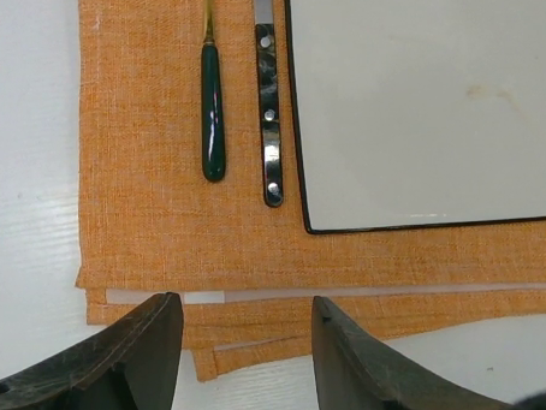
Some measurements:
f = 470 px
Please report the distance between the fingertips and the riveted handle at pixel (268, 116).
about 18 centimeters
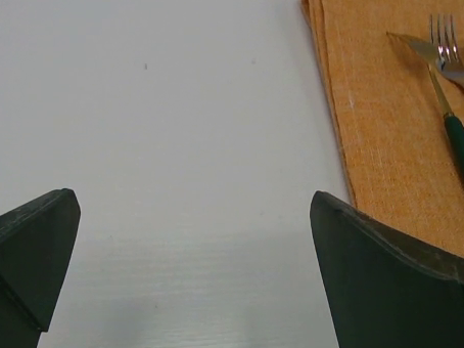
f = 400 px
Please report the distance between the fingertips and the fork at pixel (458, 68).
about 29 centimeters
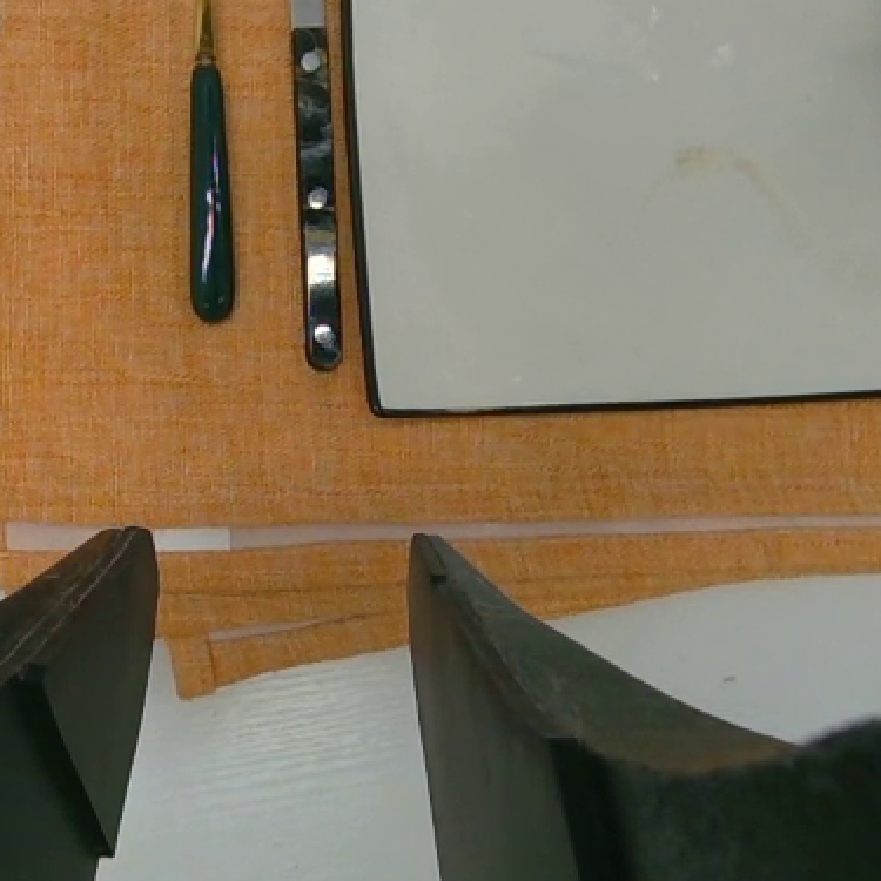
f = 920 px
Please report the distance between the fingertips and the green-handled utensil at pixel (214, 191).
about 19 centimeters
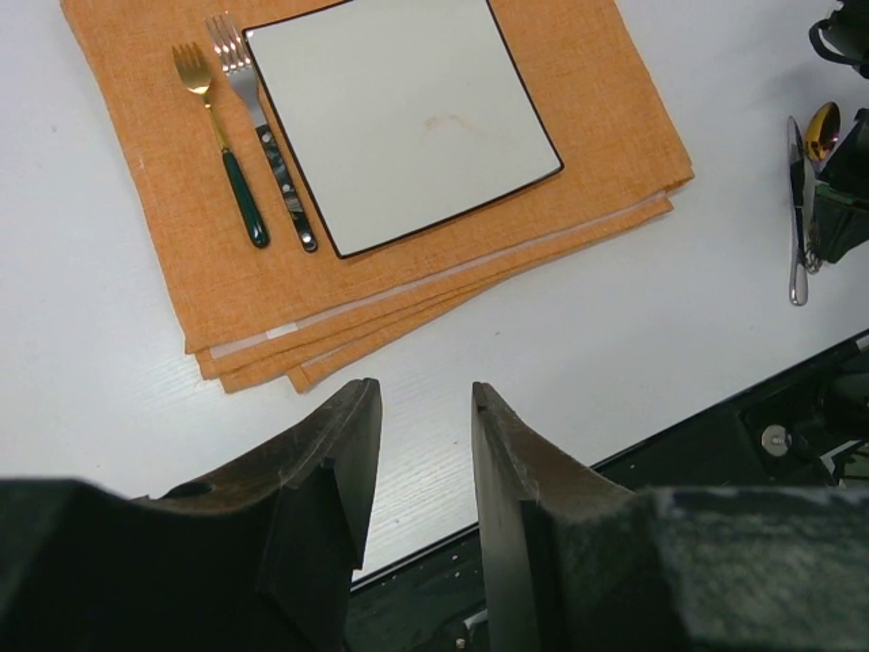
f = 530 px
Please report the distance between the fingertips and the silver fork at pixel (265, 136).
about 39 centimeters
